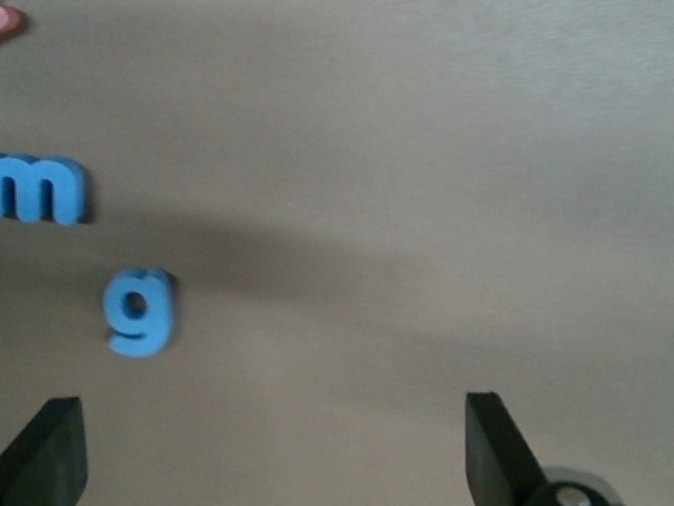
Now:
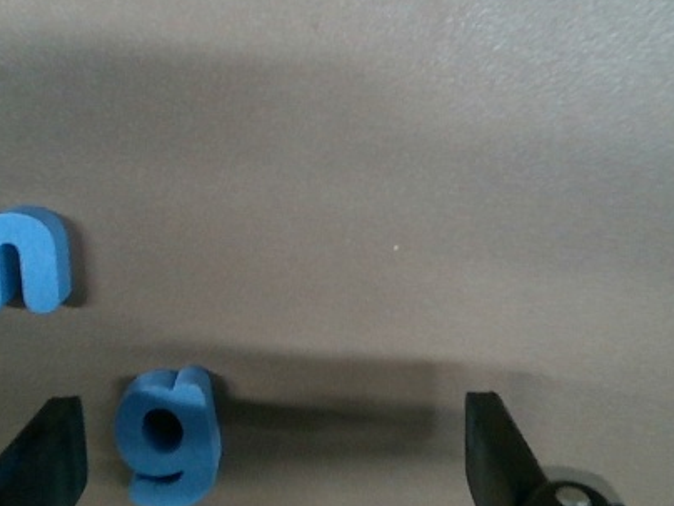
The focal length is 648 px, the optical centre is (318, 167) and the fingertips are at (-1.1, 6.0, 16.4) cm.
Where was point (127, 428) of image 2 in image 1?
[111, 302]
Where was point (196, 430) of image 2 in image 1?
[156, 308]
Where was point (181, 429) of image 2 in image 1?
[147, 306]
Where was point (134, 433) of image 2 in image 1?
[115, 306]
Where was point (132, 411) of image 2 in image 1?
[115, 292]
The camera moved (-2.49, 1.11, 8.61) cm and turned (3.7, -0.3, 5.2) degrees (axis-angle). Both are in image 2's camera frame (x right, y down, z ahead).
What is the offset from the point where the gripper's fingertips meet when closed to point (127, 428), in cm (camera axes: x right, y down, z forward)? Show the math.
Match in image 1: (111, 302)
Lens distortion: small
Without the rotation = (111, 302) rotated by (-3.7, 0.3, -5.2) degrees = (126, 364)
Disparity in y = 364 - 428 = -64 px
Pixels from centre = 364 - 167 = 197 px
Depth = (focal length * move down - pixels from centre * move ahead) / disparity = (648 * 1.11 - 197 * 8.61) / (-64) = (719.28 - 1696.17) / (-64) = -976.89 / (-64) = 15.3 cm
Right of the camera = (x - centre x) * depth / focal length = (127 - 318) * 15.3 / 648 = -4.5 cm
Down from the camera = (y - centre y) * depth / focal length = (428 - 167) * 15.3 / 648 = 6.2 cm
From the fingertips = (right, down, depth) - fingertips = (-4.5, 6.2, 15.3) - (-1.1, 6.0, 16.4) = (-3.4, 0.2, -1.1) cm
Would closing now pinch that exact spot? maybe
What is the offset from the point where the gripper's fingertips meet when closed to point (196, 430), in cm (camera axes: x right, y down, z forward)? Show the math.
Match in image 1: (156, 308)
Lens distortion: small
Without the rotation = (156, 308) rotated by (-3.7, 0.3, -5.2) degrees = (172, 367)
Disparity in y = 367 - 430 = -63 px
Pixels from centre = 367 - 167 = 200 px
Depth = (focal length * move down - pixels from centre * move ahead) / disparity = (648 * 1.11 - 200 * 8.61) / (-63) = (719.28 - 1722) / (-63) = -1002.72 / (-63) = 15.9 cm
Right of the camera = (x - centre x) * depth / focal length = (196 - 318) * 15.9 / 648 = -3.0 cm
Down from the camera = (y - centre y) * depth / focal length = (430 - 167) * 15.9 / 648 = 6.5 cm
From the fingertips = (right, down, depth) - fingertips = (-3.0, 6.5, 15.9) - (-1.1, 6.0, 16.4) = (-1.9, 0.5, -0.5) cm
Would closing now pinch that exact spot? yes
